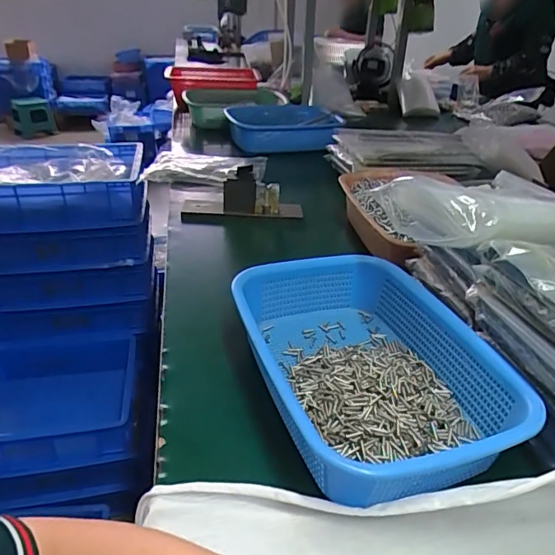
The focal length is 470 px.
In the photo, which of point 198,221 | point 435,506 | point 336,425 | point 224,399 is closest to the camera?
point 435,506

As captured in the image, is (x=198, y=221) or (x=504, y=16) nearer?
(x=198, y=221)

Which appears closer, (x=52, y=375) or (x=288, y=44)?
(x=52, y=375)

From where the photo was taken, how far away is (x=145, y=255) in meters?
1.15

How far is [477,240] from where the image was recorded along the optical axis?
418 mm

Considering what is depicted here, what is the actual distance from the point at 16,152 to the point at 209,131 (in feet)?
1.64

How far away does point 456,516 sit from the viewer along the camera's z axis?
35.1cm

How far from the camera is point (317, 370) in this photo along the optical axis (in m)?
0.48

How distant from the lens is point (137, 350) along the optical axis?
4.019 feet

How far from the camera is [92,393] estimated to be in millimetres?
1217

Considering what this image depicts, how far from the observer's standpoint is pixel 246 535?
1.120ft

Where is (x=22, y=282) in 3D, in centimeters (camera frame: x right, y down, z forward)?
(-59.4, 1.2, 109.2)

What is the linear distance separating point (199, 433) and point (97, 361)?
88.2cm

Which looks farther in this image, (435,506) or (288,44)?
(288,44)

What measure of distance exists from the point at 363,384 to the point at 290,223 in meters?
0.41

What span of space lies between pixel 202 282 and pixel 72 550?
392mm

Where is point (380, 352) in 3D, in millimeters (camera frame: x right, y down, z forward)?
(112, 81, 512)

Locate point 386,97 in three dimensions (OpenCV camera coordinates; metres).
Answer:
(0.359, -0.591, 1.539)

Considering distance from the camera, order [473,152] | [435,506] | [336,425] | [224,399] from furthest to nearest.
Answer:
1. [473,152]
2. [224,399]
3. [336,425]
4. [435,506]

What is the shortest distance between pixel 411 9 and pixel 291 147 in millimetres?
612

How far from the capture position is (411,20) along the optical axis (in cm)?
136.0

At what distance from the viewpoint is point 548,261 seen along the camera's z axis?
384 mm

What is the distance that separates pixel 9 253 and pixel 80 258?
149 millimetres
